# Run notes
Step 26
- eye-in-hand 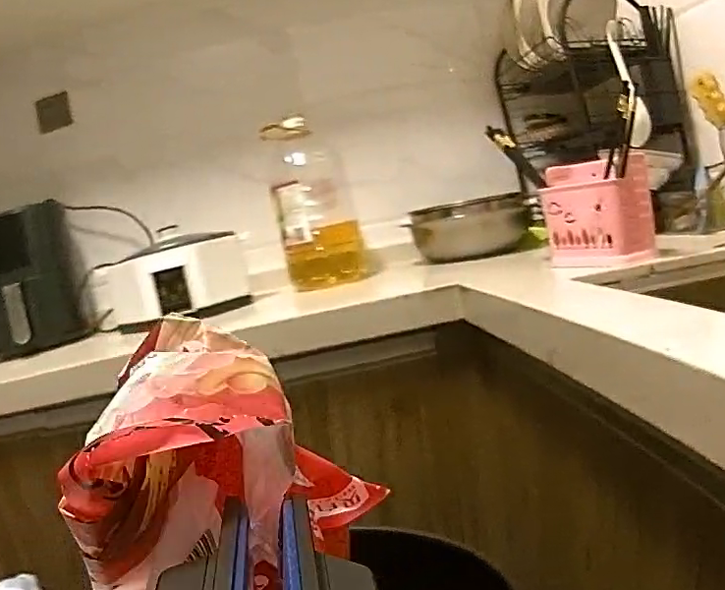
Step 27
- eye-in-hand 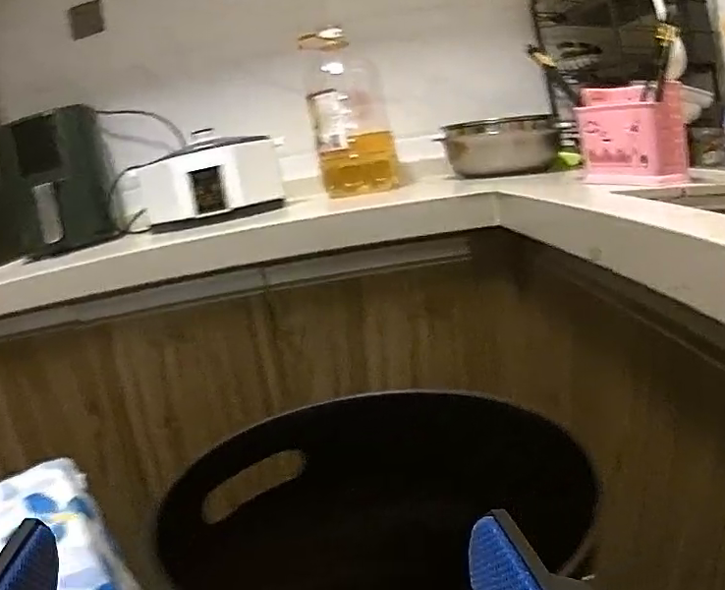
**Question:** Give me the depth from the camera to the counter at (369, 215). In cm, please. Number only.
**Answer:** 80.5

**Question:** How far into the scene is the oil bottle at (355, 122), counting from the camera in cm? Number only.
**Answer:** 112.2

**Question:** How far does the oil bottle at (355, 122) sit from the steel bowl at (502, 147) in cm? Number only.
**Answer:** 28.8

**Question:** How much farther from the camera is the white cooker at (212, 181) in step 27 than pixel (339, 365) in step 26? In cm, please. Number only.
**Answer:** 20.1

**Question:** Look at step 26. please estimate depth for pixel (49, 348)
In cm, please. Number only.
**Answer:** 105.4

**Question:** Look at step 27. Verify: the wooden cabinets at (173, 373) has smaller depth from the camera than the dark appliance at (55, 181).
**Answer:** yes

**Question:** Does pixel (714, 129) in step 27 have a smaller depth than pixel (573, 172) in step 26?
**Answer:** no

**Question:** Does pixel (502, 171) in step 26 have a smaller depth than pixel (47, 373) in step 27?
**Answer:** no

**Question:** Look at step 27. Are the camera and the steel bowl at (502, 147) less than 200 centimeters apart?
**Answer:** yes

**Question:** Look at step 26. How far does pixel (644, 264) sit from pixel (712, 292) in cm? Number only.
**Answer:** 10.6

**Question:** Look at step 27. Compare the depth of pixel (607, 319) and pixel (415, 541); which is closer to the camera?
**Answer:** pixel (415, 541)

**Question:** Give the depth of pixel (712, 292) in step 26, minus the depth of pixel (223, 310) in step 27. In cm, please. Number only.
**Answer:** -15.0

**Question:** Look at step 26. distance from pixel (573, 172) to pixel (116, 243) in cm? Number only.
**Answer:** 99.3

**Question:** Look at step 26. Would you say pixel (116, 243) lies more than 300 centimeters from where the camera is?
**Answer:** no

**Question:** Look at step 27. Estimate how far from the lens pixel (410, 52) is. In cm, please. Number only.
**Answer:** 130.9

